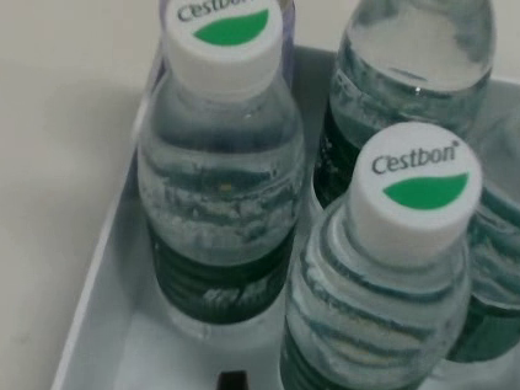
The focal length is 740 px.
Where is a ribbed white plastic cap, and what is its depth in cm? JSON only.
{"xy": [414, 196], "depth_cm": 18.0}
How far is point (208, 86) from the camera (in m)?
0.212
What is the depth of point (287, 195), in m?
0.256
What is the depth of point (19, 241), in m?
0.383
